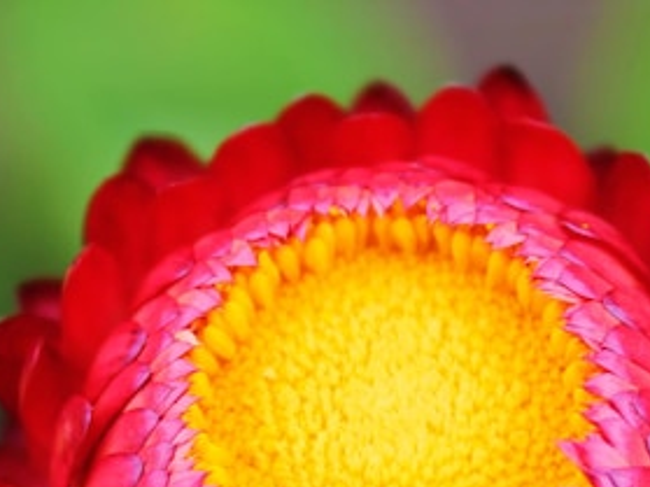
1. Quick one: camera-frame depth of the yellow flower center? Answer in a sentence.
Relative to the camera, the yellow flower center sits at a depth of 0.15 meters.
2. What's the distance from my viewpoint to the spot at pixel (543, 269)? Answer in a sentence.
Along the camera's viewing axis, the spot at pixel (543, 269) is 0.15 meters out.
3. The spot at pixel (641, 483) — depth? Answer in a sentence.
In this image, the depth of the spot at pixel (641, 483) is roughly 0.14 meters.
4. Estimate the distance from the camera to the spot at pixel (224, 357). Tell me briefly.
The spot at pixel (224, 357) sits 0.15 meters from the camera.
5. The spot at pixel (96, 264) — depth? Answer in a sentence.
The distance from the camera to the spot at pixel (96, 264) is 0.15 meters.
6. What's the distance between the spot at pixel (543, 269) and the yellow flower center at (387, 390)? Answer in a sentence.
A string stretched from the spot at pixel (543, 269) to the yellow flower center at (387, 390) would measure 0.01 meters.
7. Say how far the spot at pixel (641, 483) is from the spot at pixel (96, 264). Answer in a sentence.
The Euclidean distance from the spot at pixel (641, 483) to the spot at pixel (96, 264) measures 0.03 meters.
